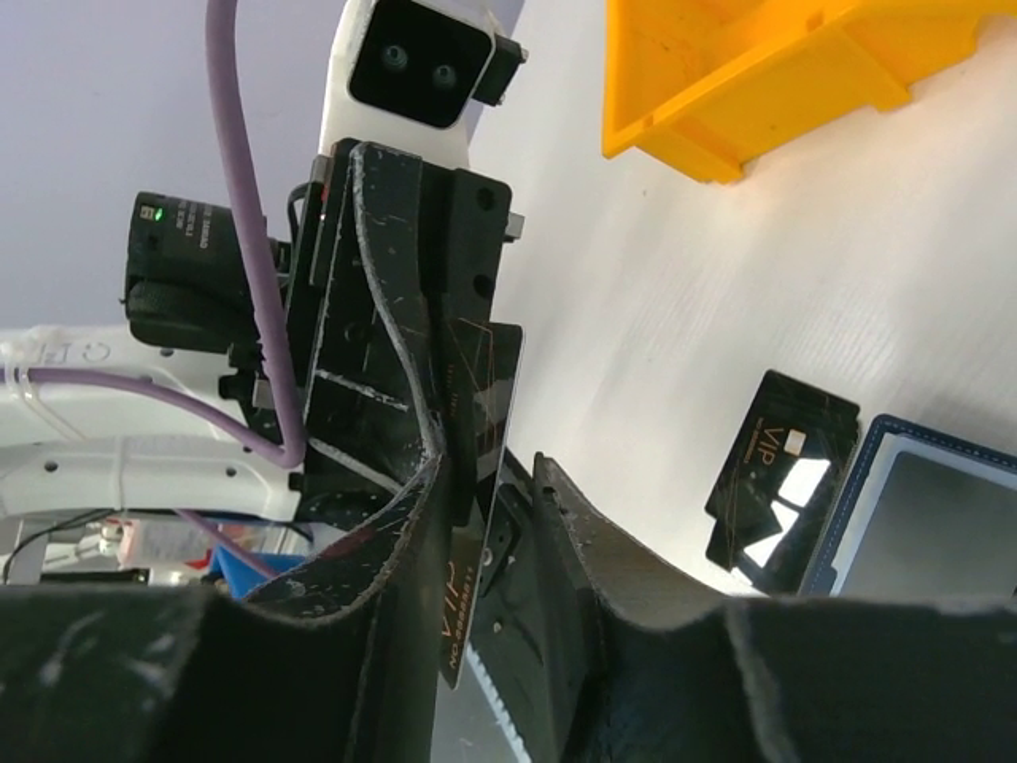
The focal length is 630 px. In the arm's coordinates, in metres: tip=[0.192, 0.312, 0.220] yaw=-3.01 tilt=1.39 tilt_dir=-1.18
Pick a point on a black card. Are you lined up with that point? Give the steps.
Black card: pixel (785, 468)
Spot straight below the gripper: (866, 538)
Gap right in the image ≈ -0.038 m
Gap up in the image ≈ 0.039 m
Image right, in the arm's axes = (cos(yaw), sin(yaw)) = (cos(-3.01), sin(-3.01)) = (-0.991, -0.131)
Image up, in the arm's axes = (-sin(yaw), cos(yaw)) = (0.131, -0.991)
Move = gap right · image right + gap up · image up = -0.038 · (-0.991, -0.131) + 0.039 · (0.131, -0.991) = (0.043, -0.034) m
Target = tip + move = (0.192, 0.312) + (0.043, -0.034) = (0.235, 0.278) m
Length of the move = √(0.043² + (-0.034)²) = 0.055 m
Lined up (within 0.02 m)? 0.055 ≥ 0.02, so no
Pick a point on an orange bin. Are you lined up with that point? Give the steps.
Orange bin: pixel (715, 80)
Spot straight below the gripper: (866, 538)
Gap right in the image ≈ 0.006 m, after correcting for the viewing angle (in raw pixels, the point is left of the landing spot)
Gap up in the image ≈ 0.201 m
Image right, in the arm's axes = (cos(yaw), sin(yaw)) = (cos(-3.01), sin(-3.01)) = (-0.991, -0.131)
Image up, in the arm's axes = (-sin(yaw), cos(yaw)) = (0.131, -0.991)
Move = gap right · image right + gap up · image up = 0.006 · (-0.991, -0.131) + 0.201 · (0.131, -0.991) = (0.020, -0.200) m
Target = tip + move = (0.192, 0.312) + (0.020, -0.200) = (0.212, 0.112) m
Length of the move = √(0.020² + (-0.200)²) = 0.201 m
Lined up (within 0.02 m)? 0.201 ≥ 0.02, so no
